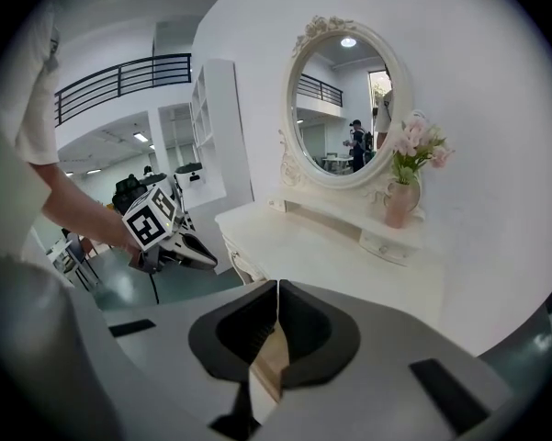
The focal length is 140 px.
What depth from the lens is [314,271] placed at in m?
0.374

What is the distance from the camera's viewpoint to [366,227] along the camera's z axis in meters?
0.372

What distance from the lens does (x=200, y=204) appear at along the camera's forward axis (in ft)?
3.424

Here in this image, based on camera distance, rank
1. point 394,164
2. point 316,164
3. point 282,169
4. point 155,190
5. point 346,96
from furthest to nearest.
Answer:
point 282,169 > point 316,164 > point 346,96 > point 394,164 > point 155,190

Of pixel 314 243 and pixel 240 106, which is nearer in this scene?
pixel 314 243

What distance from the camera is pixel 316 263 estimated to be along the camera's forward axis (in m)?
0.399

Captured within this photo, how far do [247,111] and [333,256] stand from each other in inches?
42.52

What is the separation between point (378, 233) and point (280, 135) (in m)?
0.651

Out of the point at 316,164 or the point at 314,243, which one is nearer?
the point at 314,243

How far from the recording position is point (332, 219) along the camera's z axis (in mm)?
603

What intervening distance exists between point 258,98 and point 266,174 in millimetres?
501

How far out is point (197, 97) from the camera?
1060 mm

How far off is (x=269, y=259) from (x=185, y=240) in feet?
0.844

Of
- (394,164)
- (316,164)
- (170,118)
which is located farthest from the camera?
(170,118)

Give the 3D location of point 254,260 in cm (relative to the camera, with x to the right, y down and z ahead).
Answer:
(-6.8, 12.9, 44.1)

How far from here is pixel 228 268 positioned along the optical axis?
140.3 centimetres

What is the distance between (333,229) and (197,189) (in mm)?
1622

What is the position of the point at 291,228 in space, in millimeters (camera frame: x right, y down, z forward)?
(66, 33, 583)

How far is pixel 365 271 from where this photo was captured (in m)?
0.340

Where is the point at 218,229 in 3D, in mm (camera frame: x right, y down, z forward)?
(-517, 80, 1199)

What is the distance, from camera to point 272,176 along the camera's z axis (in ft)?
2.966

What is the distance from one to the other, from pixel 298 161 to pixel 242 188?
69.9 cm

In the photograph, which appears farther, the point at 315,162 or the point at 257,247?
the point at 315,162
